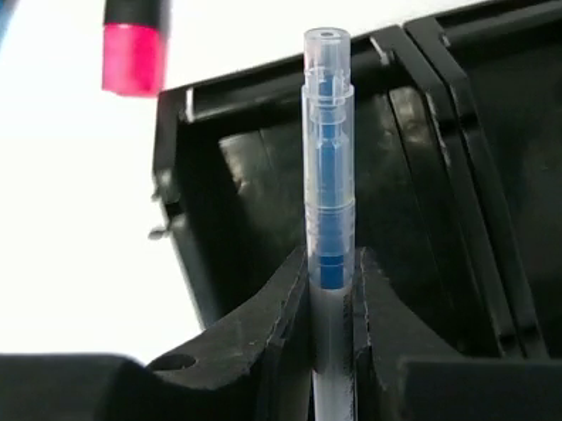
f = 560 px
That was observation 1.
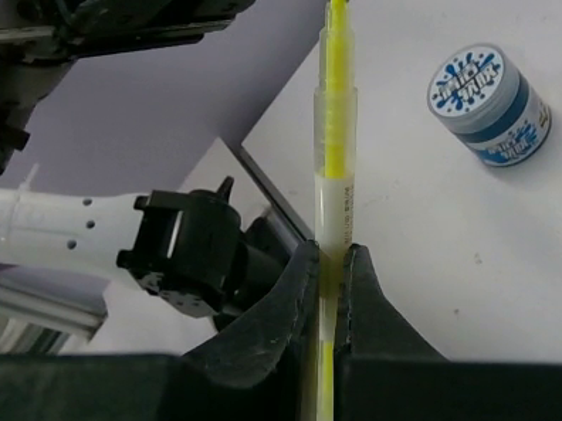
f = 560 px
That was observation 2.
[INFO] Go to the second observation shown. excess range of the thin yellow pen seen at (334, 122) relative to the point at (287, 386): 6 centimeters
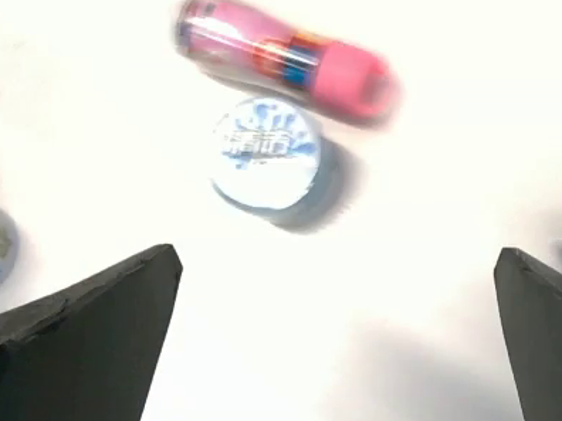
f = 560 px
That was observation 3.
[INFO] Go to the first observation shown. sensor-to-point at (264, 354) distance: 8 centimeters
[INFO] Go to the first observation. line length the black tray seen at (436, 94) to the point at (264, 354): 16 centimeters
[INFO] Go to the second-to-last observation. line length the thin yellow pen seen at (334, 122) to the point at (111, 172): 64 centimeters
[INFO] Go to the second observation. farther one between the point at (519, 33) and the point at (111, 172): the point at (111, 172)
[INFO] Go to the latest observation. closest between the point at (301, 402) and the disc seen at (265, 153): the disc seen at (265, 153)
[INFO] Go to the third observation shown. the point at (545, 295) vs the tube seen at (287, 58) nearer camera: the point at (545, 295)
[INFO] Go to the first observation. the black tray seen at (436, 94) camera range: 21 centimeters
